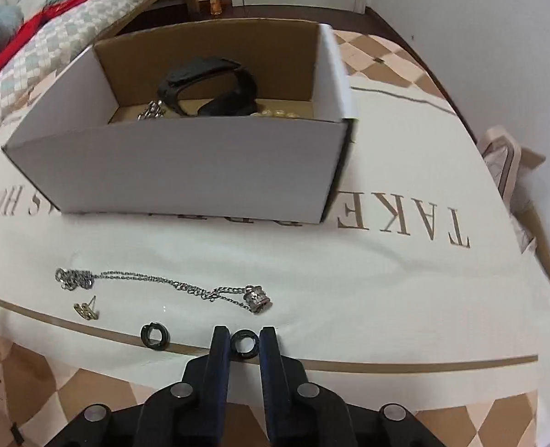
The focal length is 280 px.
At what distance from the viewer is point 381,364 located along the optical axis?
0.118 m

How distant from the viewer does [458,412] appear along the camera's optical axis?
0.103m

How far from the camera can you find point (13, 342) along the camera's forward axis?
0.109m

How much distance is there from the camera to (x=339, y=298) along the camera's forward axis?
0.442ft

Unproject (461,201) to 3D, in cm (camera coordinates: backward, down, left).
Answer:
(-17.2, -2.0, -13.5)

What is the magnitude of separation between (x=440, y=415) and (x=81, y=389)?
0.192 m

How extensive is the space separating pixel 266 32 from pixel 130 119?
0.425 ft

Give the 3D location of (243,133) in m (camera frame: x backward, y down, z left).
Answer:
(-0.102, -0.034, 0.011)

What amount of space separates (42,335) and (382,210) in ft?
0.714

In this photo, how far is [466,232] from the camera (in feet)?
0.521

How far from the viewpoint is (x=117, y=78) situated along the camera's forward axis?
0.189 metres

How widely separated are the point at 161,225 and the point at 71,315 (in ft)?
0.249

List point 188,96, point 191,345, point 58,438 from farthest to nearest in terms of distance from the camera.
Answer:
point 188,96 > point 191,345 > point 58,438

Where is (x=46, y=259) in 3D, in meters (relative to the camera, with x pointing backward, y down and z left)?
(-0.140, 0.018, 0.148)

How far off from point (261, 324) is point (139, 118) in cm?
18.6

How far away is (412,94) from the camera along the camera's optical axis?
236mm

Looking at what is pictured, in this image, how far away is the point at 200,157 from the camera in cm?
11.4

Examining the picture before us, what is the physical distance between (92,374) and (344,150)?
0.160 metres

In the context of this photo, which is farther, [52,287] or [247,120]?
[52,287]

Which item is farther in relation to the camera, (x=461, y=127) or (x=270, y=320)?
(x=461, y=127)

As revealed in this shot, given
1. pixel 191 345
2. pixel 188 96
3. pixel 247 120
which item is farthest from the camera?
pixel 188 96

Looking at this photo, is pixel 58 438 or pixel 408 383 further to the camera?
pixel 408 383

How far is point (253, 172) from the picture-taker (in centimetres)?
12.2
